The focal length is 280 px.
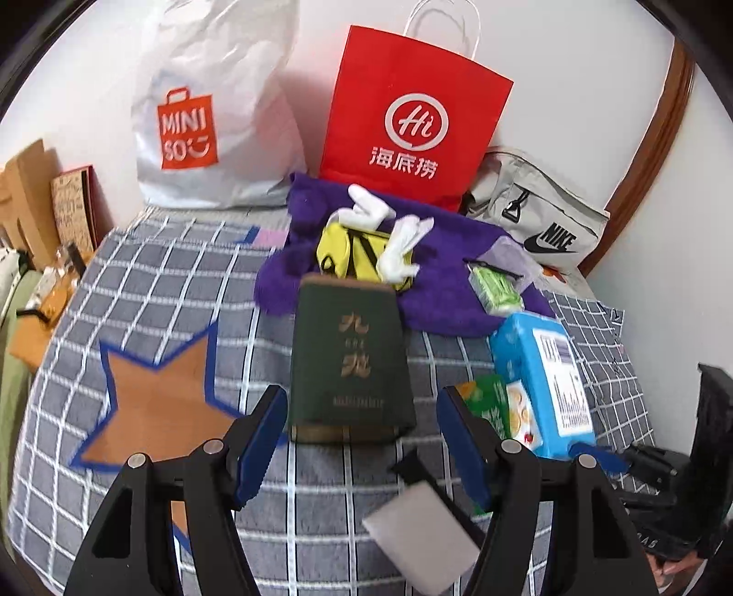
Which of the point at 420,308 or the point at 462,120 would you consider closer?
the point at 420,308

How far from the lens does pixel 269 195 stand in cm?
33.0

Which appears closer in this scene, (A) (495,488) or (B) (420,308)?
(A) (495,488)

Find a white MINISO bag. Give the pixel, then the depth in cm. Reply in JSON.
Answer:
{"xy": [206, 119], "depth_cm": 20.7}

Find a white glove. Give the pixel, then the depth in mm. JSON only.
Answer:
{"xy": [394, 243], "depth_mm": 286}

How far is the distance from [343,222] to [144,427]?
27.1 cm

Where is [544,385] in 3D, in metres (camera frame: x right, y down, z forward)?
(0.166, 0.060, 0.212)

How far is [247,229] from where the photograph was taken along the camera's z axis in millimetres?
319

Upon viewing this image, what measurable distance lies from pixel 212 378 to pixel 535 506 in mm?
228

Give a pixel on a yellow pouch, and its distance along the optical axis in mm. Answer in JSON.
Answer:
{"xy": [348, 253], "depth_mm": 261}

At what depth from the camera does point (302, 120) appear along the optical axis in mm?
377

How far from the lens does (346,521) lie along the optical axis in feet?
0.538

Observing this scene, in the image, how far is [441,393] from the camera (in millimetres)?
110

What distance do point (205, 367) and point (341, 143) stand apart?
0.322 metres

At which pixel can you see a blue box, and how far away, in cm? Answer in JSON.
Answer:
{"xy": [546, 372], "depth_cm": 22.1}

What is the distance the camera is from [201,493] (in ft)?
0.171

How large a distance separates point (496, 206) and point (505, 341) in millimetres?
266

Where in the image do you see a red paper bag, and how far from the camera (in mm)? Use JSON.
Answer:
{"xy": [412, 119], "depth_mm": 298}

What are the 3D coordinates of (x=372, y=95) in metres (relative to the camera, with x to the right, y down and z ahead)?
(0.014, -0.280, 0.272)

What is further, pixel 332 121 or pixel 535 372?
pixel 332 121

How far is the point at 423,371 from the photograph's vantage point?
0.853ft

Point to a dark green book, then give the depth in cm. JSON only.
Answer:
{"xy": [350, 358], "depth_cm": 17.9}

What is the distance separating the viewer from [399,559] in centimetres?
13.2
